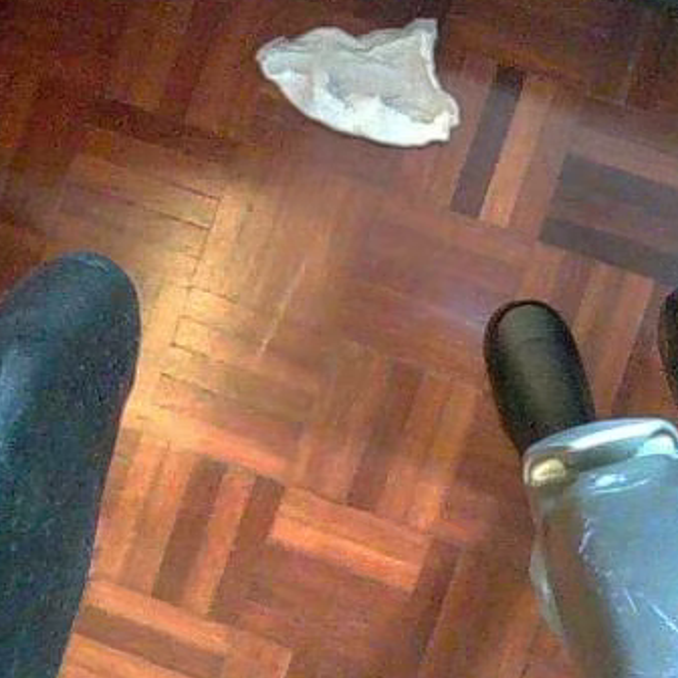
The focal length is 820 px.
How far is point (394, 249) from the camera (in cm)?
68.2
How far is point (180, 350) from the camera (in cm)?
69.3
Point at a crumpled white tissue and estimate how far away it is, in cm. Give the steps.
Pixel: (366, 83)
Edges: (280, 94), (439, 81)
Span in pixels = √((439 − 280)² + (94 − 81)²) = 160 px
True span ≈ 13.1 cm
Depth = focal length × true span ÷ span in pixels = 820 × 13.1 ÷ 160 = 67.1 cm
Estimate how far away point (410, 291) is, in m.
0.68
